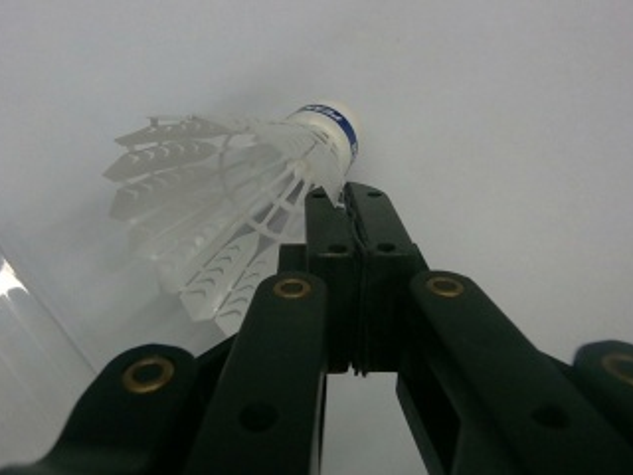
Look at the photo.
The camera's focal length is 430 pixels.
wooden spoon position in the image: Not found.
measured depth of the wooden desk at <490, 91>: Not found.
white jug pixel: Not in this picture.
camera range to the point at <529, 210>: 16 cm.
